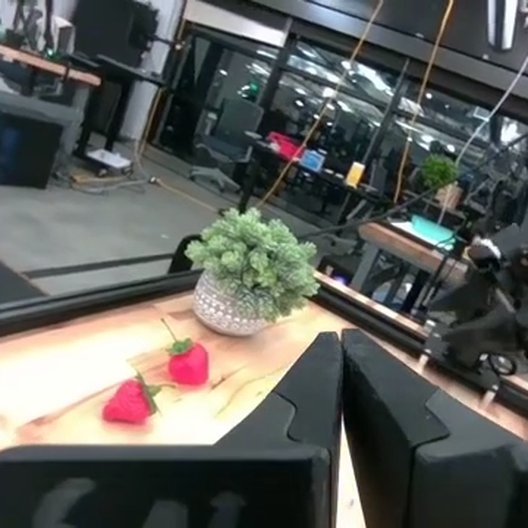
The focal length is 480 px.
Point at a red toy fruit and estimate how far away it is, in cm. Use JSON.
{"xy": [189, 364], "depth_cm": 43.2}
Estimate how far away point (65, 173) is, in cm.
352.1
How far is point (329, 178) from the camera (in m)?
4.39
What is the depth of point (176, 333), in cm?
51.6
